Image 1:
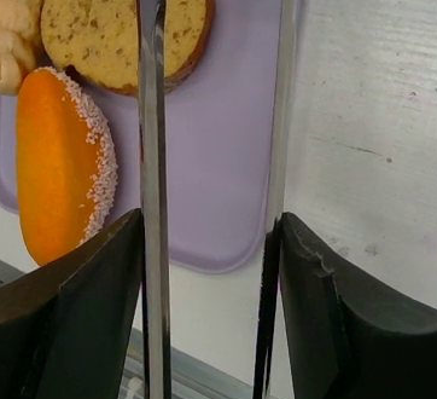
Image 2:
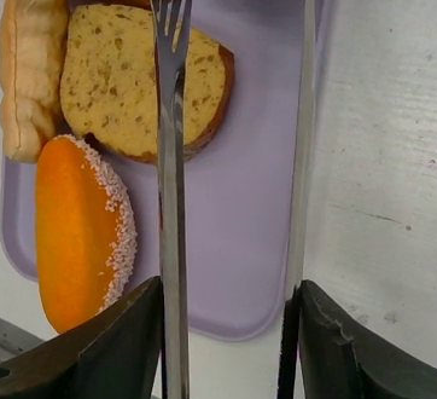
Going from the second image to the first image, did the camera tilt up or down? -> Down
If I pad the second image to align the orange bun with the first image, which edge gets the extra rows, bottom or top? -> Bottom
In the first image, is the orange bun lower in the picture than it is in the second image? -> No
